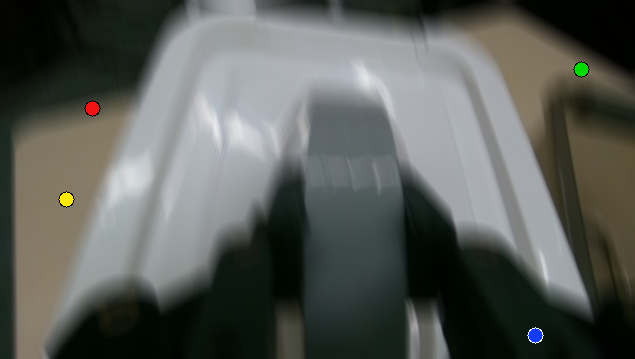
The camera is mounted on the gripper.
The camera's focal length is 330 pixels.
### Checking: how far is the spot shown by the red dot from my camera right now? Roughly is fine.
1253 mm.

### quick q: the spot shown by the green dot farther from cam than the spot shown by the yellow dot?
Yes.

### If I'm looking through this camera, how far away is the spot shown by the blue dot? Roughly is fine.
48 mm.

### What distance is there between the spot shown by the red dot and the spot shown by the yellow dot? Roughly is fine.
1184 mm.

